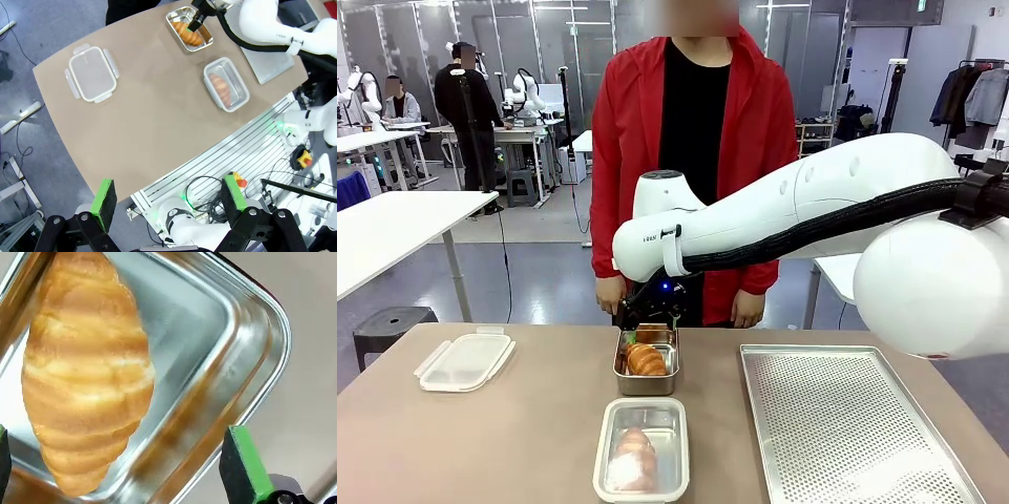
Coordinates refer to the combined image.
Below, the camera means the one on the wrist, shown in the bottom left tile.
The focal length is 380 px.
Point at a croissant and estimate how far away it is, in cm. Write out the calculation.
Pixel: (86, 365)
Opposite edges: (21, 380), (149, 353)
Apparent size = √((149 - 21)² + (380 - 353)²) = 131 px
Real size ≈ 6.5 cm
Distance = focal length · real size / apparent size = 380 · 6.5 / 131 = 18.9 cm
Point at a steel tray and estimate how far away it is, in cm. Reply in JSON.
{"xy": [220, 329], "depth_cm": 21.1}
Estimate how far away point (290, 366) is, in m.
0.22
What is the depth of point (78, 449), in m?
0.19
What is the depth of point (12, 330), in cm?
20.7
